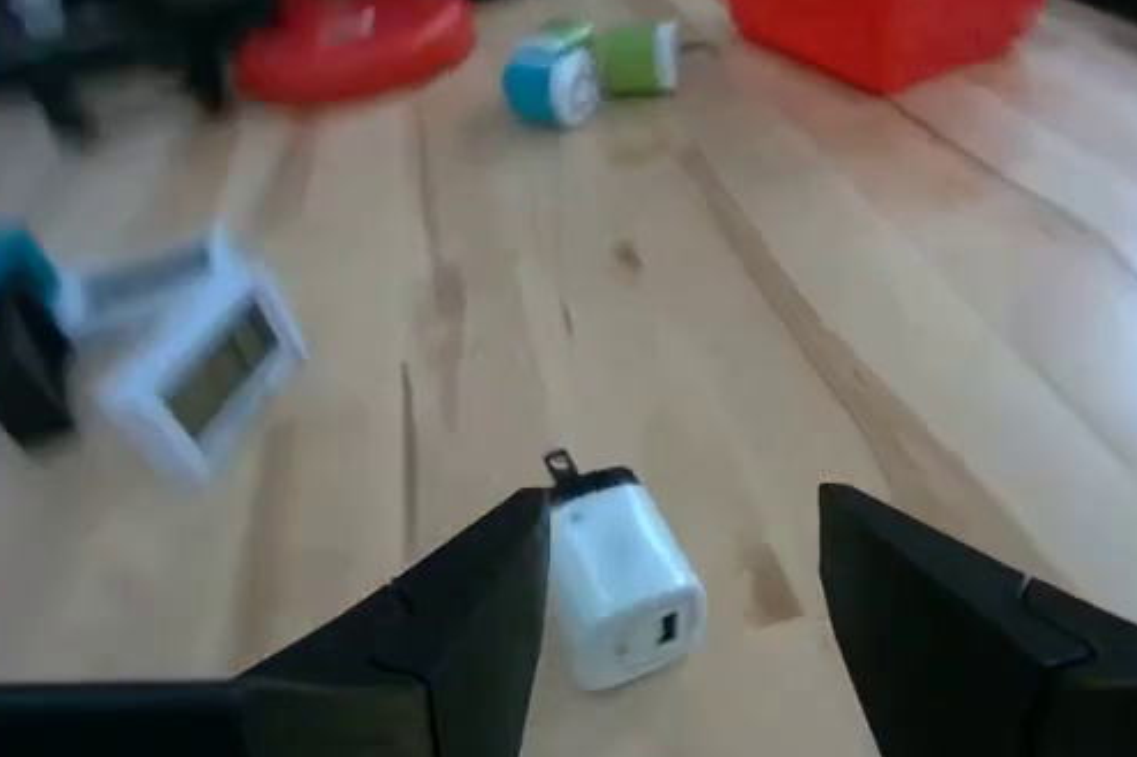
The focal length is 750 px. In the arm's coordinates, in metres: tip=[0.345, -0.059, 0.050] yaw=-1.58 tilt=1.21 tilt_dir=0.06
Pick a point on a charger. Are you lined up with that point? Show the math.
Charger: pixel (622, 576)
Where the gripper would land, going straight down: (737, 720)
Error right in the picture: about -0.017 m
Error up in the picture: about 0.016 m
Picture right, in the arm's axes = (cos(yaw), sin(yaw)) = (cos(-1.58), sin(-1.58)) = (-0.009, -1.000)
Picture up, in the arm's axes = (-sin(yaw), cos(yaw)) = (1.000, -0.009)
Move = error right * picture right + error up * picture up = -0.017 * (-0.009, -1.000) + 0.016 * (1.000, -0.009) = (0.016, 0.017) m
Goal = tip + move = (0.345, -0.059) + (0.016, 0.017) = (0.361, -0.042) m
Distance to move = sqrt(0.016^2 + 0.017^2) = 0.023 m
Lined up (within 0.02 m)? 0.023 >= 0.02, so no
